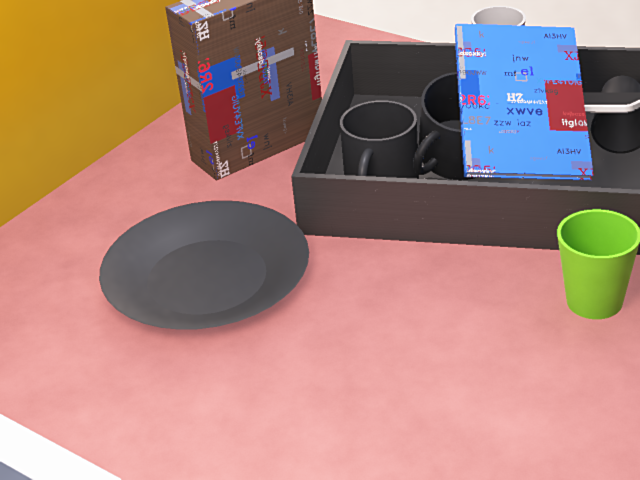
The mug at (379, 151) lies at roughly 1.35 metres from the camera.
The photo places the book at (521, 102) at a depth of 1.34 metres.
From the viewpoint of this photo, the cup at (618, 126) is 1.45 metres away.
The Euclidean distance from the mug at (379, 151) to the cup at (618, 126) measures 0.30 metres.
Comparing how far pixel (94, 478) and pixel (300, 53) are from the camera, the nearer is pixel (94, 478).
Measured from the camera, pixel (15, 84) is 1.51 metres away.
